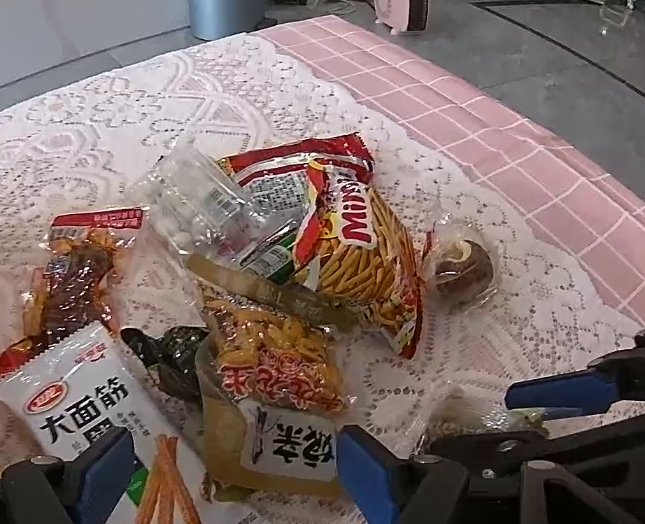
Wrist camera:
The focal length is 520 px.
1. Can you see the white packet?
yes
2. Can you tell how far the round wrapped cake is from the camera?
The round wrapped cake is at a depth of 272 mm.
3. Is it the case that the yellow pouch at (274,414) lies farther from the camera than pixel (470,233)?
no
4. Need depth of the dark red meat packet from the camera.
The distance from the camera to the dark red meat packet is 262 mm.
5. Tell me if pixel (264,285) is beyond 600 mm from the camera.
no
